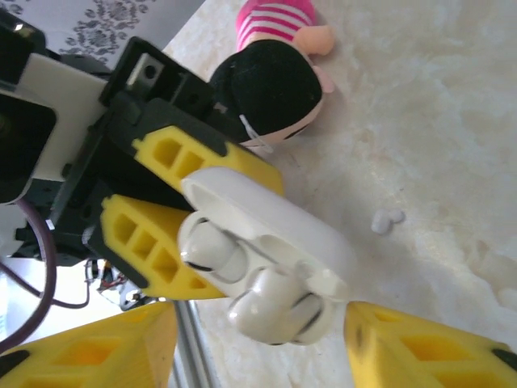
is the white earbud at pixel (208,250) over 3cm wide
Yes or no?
No.
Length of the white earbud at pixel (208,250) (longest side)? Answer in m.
0.021m.
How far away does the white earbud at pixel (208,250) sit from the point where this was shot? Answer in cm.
9.7cm.
